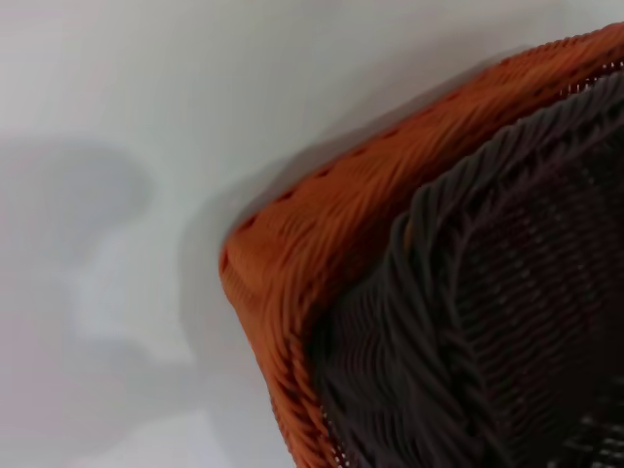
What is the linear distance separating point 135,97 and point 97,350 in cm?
11.5

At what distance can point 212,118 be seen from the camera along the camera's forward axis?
0.870 feet

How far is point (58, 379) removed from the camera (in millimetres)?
263

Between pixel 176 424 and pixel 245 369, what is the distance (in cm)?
4.5

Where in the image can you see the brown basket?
(487, 292)

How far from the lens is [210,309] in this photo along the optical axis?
0.301m

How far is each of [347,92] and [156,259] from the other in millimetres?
128

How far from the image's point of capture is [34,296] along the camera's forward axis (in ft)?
0.799

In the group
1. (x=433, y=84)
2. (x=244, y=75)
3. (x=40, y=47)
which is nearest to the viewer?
(x=40, y=47)

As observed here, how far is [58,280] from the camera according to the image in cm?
24.7

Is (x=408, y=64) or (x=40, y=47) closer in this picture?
(x=40, y=47)

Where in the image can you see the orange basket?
(321, 223)

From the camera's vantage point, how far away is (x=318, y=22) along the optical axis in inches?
11.06

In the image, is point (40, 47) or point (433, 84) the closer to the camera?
point (40, 47)

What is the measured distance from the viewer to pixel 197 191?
274 mm

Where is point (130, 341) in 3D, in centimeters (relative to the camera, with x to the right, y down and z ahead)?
(-8.8, 5.0, 27.9)

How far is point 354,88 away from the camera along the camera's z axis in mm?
308

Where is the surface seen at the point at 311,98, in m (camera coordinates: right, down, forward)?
(-0.004, -0.068, 0.294)

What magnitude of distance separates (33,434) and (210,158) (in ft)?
0.479
